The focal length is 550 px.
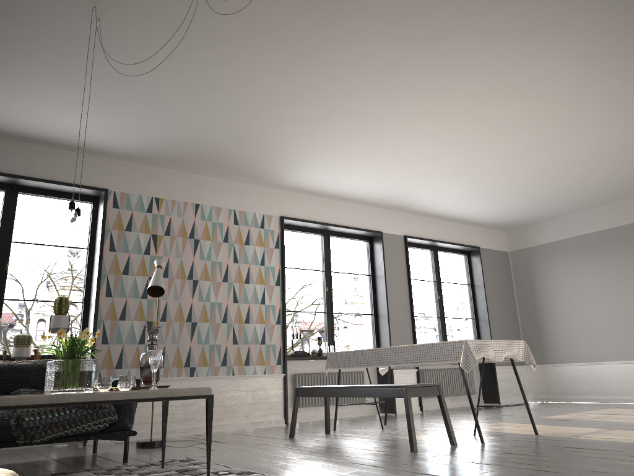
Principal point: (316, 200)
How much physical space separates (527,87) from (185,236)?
4079mm

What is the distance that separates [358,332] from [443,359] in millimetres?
43365

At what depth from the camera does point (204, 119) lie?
5.41m

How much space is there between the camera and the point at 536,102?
5.33 m

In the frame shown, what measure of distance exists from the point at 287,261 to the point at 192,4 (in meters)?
41.3

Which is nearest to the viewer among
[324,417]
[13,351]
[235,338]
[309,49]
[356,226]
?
[309,49]

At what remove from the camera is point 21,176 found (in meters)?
5.64

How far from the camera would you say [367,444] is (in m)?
4.48

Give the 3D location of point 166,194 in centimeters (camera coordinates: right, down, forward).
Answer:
(-179, -7, 654)

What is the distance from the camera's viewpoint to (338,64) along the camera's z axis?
4550mm

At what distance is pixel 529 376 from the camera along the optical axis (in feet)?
31.2

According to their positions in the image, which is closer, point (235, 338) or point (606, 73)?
point (606, 73)

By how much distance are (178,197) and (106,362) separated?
202cm

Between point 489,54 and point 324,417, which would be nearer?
point 489,54

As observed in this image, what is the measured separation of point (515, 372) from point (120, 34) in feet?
14.2

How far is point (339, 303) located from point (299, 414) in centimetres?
3985

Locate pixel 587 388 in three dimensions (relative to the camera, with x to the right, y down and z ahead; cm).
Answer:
(427, 298, 866)

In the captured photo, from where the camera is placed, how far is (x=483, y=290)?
946 cm

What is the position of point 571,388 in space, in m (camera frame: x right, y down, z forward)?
(4.13, 3.04, 8.87)

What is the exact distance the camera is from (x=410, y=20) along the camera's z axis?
4.02 meters

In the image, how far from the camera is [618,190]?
812cm

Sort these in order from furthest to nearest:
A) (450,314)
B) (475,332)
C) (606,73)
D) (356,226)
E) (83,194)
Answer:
(450,314)
(475,332)
(356,226)
(83,194)
(606,73)

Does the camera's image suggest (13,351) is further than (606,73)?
Yes
